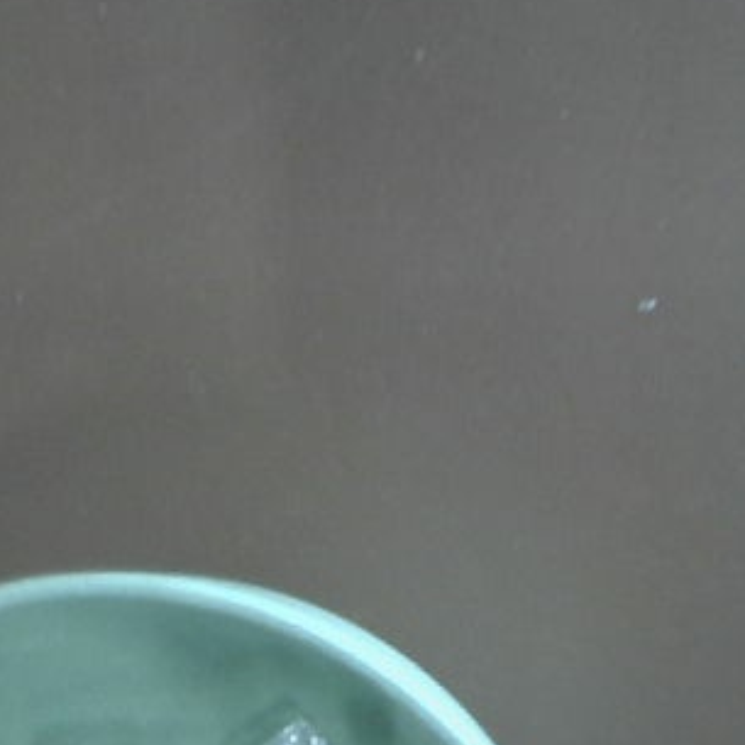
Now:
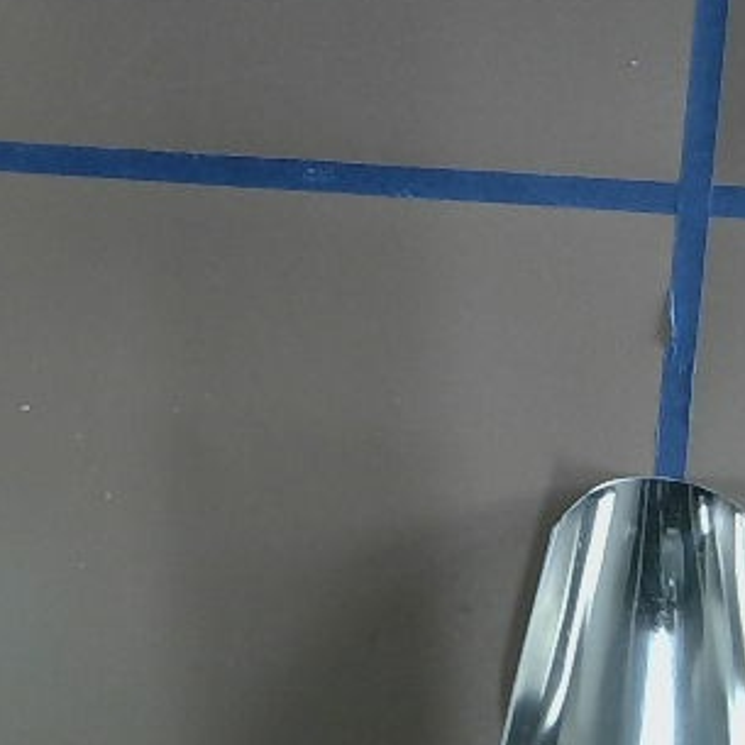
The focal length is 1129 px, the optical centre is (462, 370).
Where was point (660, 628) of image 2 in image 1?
out of view
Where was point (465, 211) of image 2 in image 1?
out of view
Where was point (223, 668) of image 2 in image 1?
out of view
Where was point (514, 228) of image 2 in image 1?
out of view
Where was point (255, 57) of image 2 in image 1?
out of view
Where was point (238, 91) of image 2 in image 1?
out of view
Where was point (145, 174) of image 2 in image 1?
out of view
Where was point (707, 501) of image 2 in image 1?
out of view
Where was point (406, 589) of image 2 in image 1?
out of view
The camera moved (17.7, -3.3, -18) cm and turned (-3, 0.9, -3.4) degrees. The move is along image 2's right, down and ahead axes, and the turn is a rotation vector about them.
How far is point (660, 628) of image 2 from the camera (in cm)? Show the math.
Match in image 1: out of view, so can't triangulate
Depth by eye ≈ 34.7 cm
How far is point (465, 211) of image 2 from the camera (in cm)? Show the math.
Match in image 1: out of view, so can't triangulate
Depth by eye ≈ 36.2 cm
